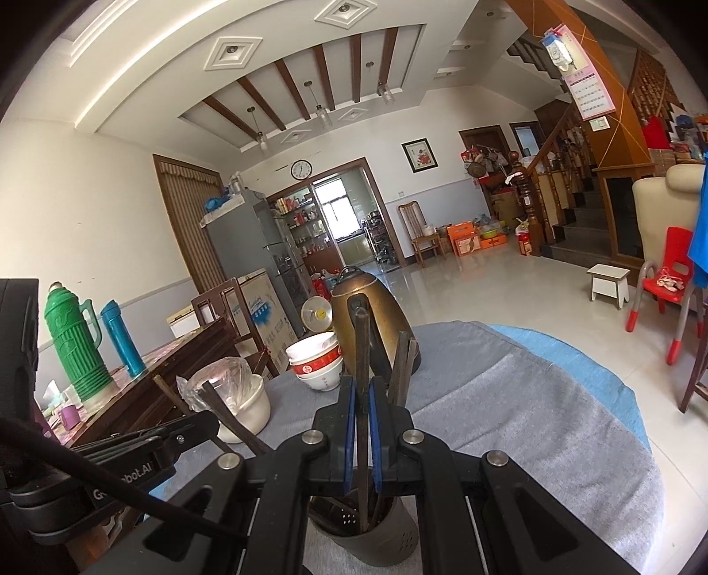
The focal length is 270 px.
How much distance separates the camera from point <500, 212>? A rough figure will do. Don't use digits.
Four hundred three centimetres.
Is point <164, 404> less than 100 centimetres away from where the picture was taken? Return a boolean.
True
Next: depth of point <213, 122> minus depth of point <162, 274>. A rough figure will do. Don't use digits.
Thirty-eight centimetres.
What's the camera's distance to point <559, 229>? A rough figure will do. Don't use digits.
Two hundred twenty-eight centimetres.
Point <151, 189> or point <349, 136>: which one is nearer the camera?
Point <151, 189>.
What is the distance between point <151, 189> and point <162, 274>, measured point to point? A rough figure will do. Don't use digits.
Ninety centimetres.
